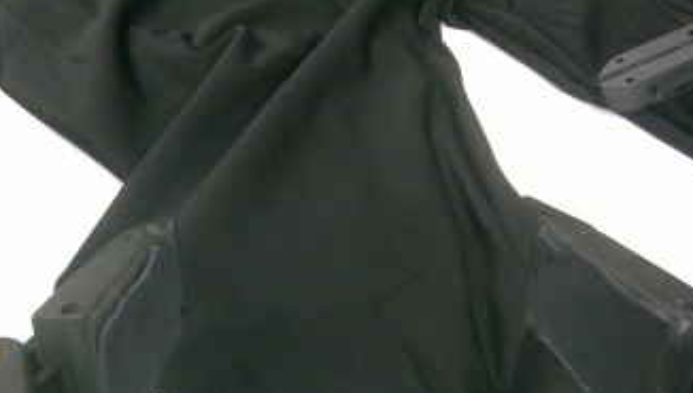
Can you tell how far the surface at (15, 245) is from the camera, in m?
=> About 0.144 metres.
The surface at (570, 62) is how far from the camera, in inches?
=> About 10.3 inches.
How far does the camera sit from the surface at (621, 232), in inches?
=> About 8.4 inches.
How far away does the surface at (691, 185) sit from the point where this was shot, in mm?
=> About 239 millimetres.
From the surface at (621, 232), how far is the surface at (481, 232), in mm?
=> About 74 millimetres.
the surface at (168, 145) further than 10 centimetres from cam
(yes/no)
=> Yes.
